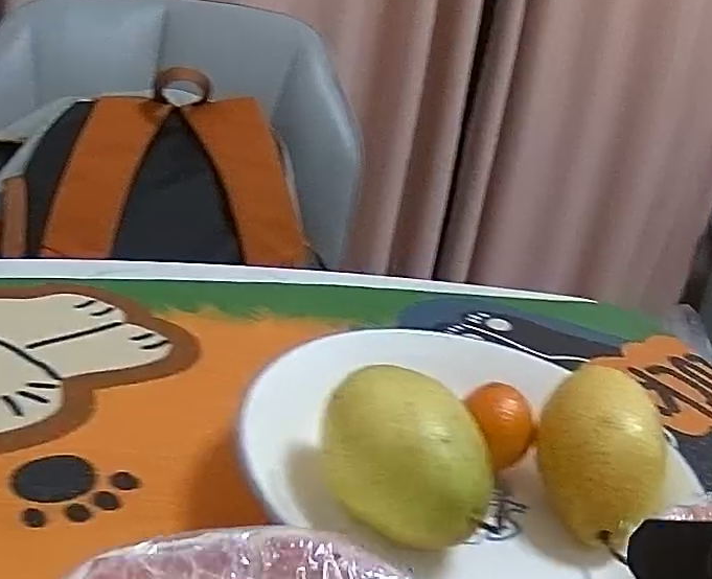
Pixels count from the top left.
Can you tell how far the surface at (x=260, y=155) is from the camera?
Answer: 30.8 in or so.
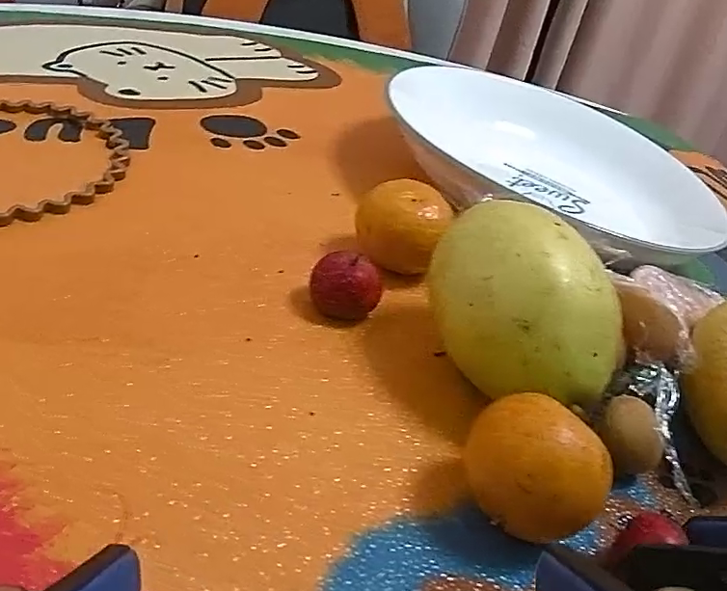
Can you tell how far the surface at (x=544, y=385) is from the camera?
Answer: 8.3 in or so.
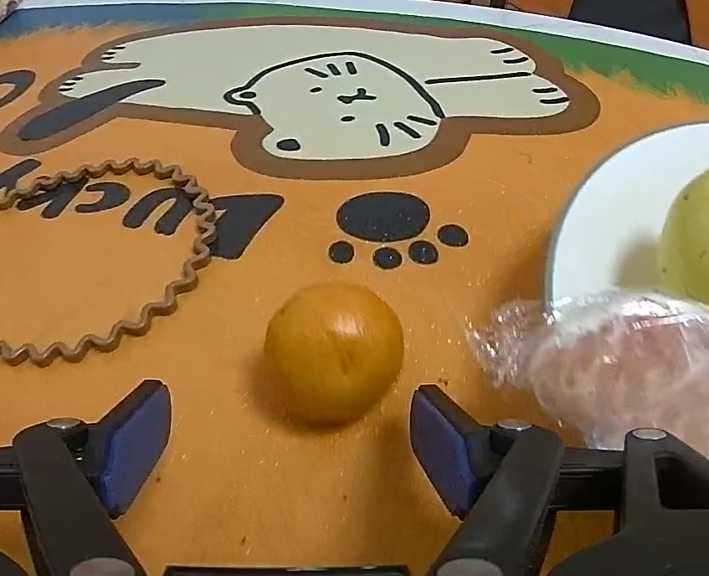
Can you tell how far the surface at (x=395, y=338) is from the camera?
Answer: 7.0 in or so.
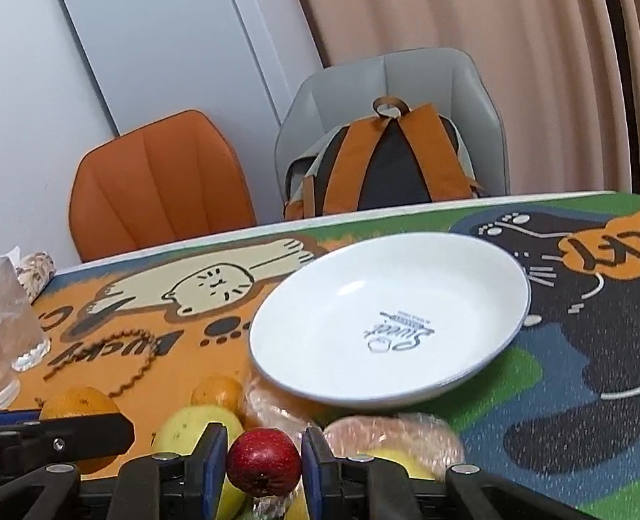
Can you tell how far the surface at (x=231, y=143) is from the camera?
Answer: 49.4 in or so.
